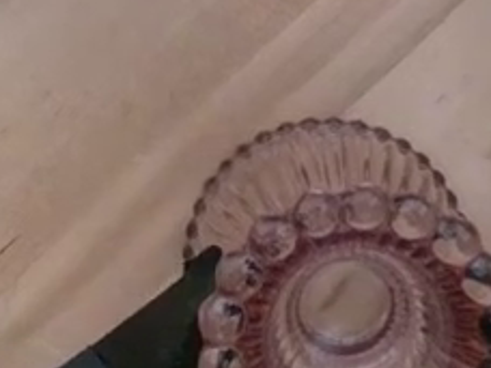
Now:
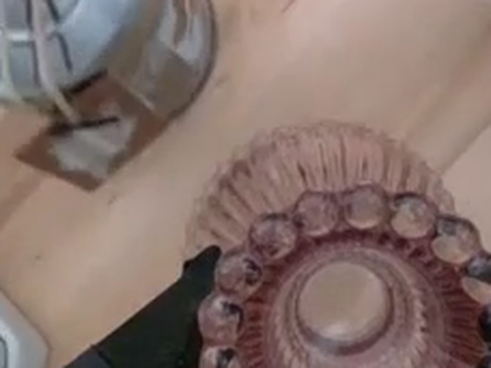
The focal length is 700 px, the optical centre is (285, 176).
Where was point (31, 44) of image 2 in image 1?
out of view
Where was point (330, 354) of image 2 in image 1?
moved
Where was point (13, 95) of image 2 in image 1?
out of view
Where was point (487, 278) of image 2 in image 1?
on the gripper
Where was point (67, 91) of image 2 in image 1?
out of view
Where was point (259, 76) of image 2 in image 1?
out of view
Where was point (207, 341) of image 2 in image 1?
on the gripper
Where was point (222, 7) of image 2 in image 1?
out of view
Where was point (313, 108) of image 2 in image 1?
out of view
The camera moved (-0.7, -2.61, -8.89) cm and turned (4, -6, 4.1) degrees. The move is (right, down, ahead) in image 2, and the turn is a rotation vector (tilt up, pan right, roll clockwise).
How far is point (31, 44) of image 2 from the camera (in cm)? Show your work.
Same point in image 1: out of view, so can't triangulate
Estimated depth ≈ 18.7 cm
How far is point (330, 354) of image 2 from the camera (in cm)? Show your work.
Same point in image 1: it moved, so can't triangulate
Estimated depth ≈ 8.8 cm
